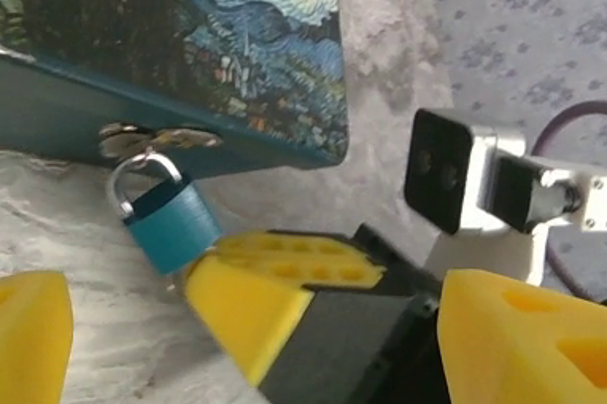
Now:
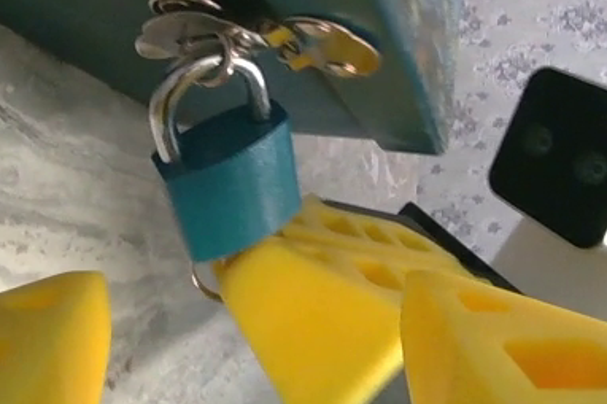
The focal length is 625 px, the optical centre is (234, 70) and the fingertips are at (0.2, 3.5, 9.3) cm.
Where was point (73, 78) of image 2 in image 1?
[70, 188]
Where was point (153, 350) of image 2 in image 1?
[172, 372]
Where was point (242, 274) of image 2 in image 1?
[195, 281]
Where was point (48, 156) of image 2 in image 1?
[60, 240]
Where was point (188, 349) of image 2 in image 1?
[207, 372]
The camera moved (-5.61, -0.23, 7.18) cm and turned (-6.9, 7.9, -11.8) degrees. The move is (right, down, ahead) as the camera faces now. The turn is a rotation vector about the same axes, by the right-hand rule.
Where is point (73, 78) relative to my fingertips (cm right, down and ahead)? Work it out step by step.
Match in image 1: (70, 188)
Lens distortion: small
Corrected for the turn = (70, 188) rotated by (6.9, -7.9, 11.8) degrees = (-37, 70)
Parallax in x = -37 - 73 = -110 px
Pixels from centre = -37 - 234 = -271 px
Depth = (focal length * move right - pixels from centre * move ahead) / parallax = (625 * (-5.61) - (-271) * 7.18) / (-110) = (-3506.25 - (-1945.78)) / (-110) = -1560.47 / (-110) = 14.2 cm
Right of the camera = (x - centre x) * depth / focal length = (73 - 234) * 14.2 / 625 = -3.7 cm
Down from the camera = (y - centre y) * depth / focal length = (78 - 70) * 14.2 / 625 = 0.2 cm
Offset = (right, down, depth) - fingertips = (-3.7, 0.2, 14.2) - (0.2, 3.5, 9.3) = (-3.9, -3.3, 4.9) cm
Between the fingers? no
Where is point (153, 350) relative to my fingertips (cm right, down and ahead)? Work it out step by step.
Match in image 1: (172, 372)
Lens distortion: small
Corrected for the turn = (172, 372) rotated by (6.9, -7.9, 11.8) degrees = (36, 264)
Parallax in x = 36 - 153 = -117 px
Pixels from centre = 36 - 234 = -198 px
Depth = (focal length * move right - pixels from centre * move ahead) / parallax = (625 * (-5.61) - (-198) * 7.18) / (-117) = (-3506.25 - (-1421.64)) / (-117) = -2084.61 / (-117) = 17.8 cm
Right of the camera = (x - centre x) * depth / focal length = (153 - 234) * 17.8 / 625 = -2.3 cm
Down from the camera = (y - centre y) * depth / focal length = (350 - 70) * 17.8 / 625 = 8.0 cm
Offset = (right, down, depth) - fingertips = (-2.3, 8.0, 17.8) - (0.2, 3.5, 9.3) = (-2.5, 4.5, 8.5) cm
Between the fingers? no
